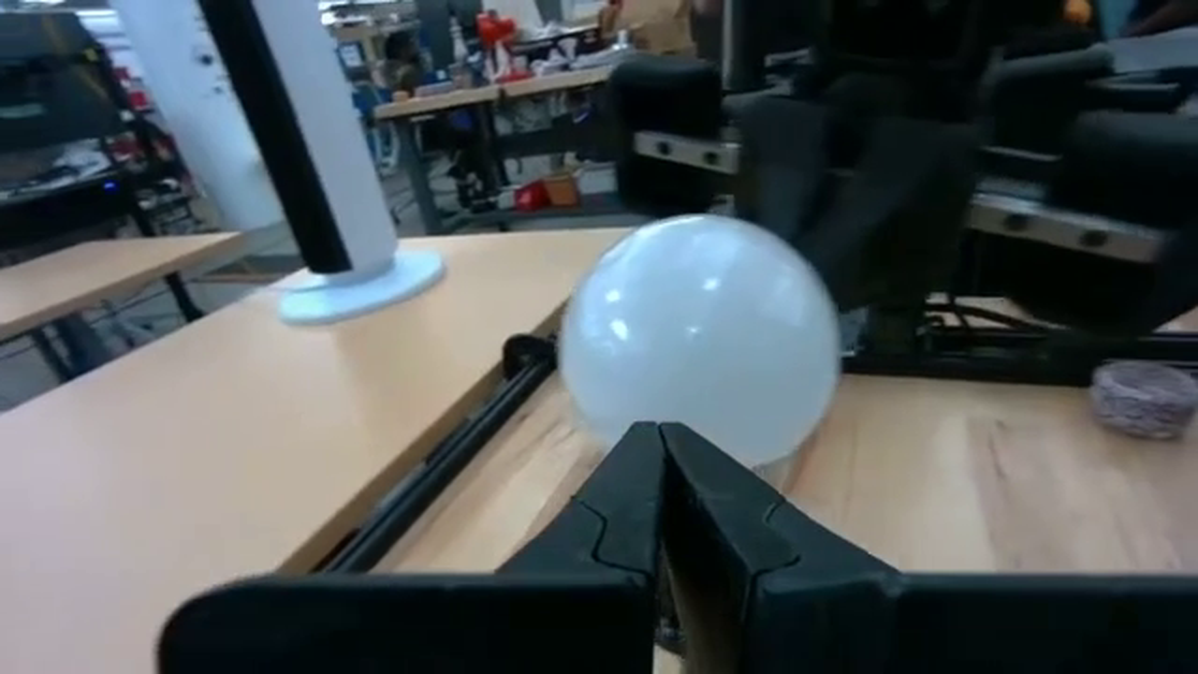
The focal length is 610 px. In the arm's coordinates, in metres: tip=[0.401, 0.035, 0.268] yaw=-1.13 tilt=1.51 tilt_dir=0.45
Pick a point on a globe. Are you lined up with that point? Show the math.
Globe: pixel (654, 405)
Spot straight below the gripper: below the picture
Offset right in the picture: about 0.000 m
Offset up in the picture: about 0.022 m
Picture right, in the arm's axes = (cos(yaw), sin(yaw)) = (cos(-1.13), sin(-1.13)) = (0.427, -0.904)
Picture up, in the arm's axes = (-sin(yaw), cos(yaw)) = (0.904, 0.427)
Move = offset right * picture right + offset up * picture up = 0.000 * (0.427, -0.904) + 0.022 * (0.904, 0.427) = (0.020, 0.009) m
Target = tip + move = (0.401, 0.035) + (0.020, 0.009) = (0.421, 0.044) m
Distance to move = sqrt(0.020^2 + 0.009^2) = 0.022 m
Lined up (within 0.02 m)? 0.022 >= 0.02, so no
